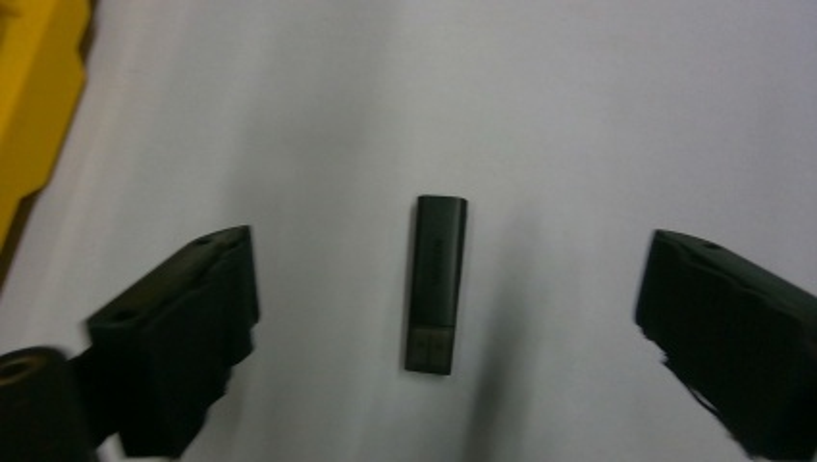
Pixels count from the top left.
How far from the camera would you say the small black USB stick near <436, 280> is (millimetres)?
144
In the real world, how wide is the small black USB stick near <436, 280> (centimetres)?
1.7
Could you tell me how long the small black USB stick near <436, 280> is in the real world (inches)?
2.4
